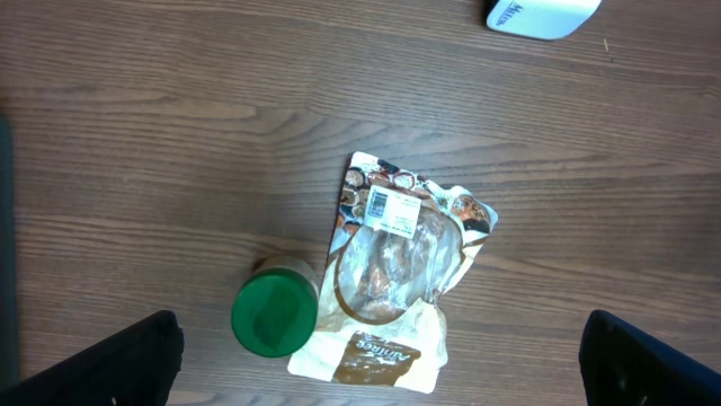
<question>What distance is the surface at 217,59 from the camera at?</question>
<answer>Approx. 34.8 cm.</answer>
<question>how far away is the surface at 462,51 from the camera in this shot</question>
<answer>Approx. 37.2 cm.</answer>
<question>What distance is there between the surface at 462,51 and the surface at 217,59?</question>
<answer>Approx. 24.2 cm.</answer>
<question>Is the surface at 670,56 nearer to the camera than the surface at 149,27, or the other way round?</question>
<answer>The surface at 149,27.</answer>
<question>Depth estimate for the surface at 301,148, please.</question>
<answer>Approx. 36.0 cm.</answer>
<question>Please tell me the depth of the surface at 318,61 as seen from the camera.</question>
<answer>Approx. 35.8 cm.</answer>
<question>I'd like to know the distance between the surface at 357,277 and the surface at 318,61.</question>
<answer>Approx. 21.5 cm.</answer>
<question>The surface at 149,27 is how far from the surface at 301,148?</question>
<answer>Approx. 18.0 cm.</answer>
